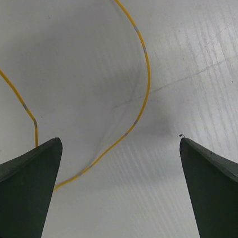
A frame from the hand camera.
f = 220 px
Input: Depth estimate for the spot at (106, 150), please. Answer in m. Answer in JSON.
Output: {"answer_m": 0.175}
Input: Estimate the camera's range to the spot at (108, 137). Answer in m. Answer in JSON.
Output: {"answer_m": 0.171}
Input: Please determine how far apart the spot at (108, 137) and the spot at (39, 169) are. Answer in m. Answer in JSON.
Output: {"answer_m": 0.069}
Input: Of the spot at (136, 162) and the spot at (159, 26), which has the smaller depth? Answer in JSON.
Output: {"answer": "spot at (159, 26)"}
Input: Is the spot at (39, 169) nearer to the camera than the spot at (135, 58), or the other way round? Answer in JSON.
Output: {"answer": "spot at (39, 169)"}
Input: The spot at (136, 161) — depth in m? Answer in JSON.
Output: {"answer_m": 0.176}
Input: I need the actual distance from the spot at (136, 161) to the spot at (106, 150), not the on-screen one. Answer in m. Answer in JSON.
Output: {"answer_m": 0.025}
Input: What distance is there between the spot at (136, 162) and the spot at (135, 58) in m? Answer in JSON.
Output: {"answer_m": 0.080}
